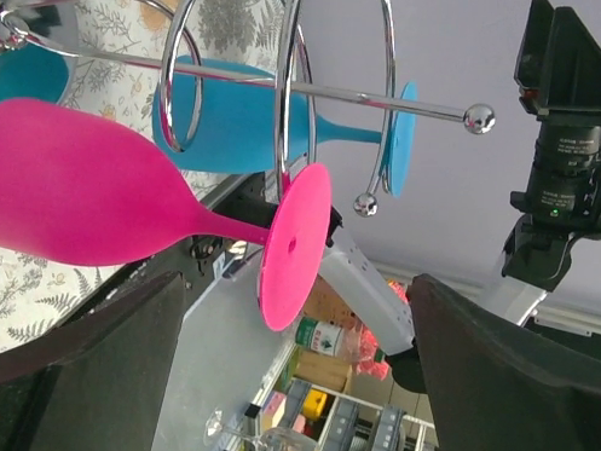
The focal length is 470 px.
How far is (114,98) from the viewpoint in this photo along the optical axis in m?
0.42

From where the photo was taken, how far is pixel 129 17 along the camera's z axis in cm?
41.6

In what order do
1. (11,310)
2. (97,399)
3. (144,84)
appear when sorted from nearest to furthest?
(97,399)
(11,310)
(144,84)

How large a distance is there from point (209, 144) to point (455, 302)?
0.793ft

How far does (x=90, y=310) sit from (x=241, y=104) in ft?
0.89

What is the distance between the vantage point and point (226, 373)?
31.91 inches

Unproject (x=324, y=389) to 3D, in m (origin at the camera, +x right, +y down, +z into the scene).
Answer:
(0.226, 1.525, 4.382)

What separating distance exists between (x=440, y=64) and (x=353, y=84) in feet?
0.51

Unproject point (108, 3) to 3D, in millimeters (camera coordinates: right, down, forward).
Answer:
(-161, -186, 388)

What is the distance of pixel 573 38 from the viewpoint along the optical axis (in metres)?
0.38

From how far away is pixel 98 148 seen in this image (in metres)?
0.22

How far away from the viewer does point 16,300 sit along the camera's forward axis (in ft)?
1.21

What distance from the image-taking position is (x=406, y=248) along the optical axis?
988 mm

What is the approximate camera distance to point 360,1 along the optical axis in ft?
2.54

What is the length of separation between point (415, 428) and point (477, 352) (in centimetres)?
460.0

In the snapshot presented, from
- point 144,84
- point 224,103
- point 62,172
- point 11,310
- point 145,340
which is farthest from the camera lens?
point 144,84

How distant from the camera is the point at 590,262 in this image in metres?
0.86

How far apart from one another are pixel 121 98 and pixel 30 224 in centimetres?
24.1

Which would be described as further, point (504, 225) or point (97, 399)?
point (504, 225)

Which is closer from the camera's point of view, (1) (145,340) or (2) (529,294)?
(1) (145,340)

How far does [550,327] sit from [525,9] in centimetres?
62.3

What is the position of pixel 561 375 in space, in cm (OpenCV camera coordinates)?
(3.8, 2.2, 6.8)

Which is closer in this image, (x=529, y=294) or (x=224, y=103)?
(x=224, y=103)
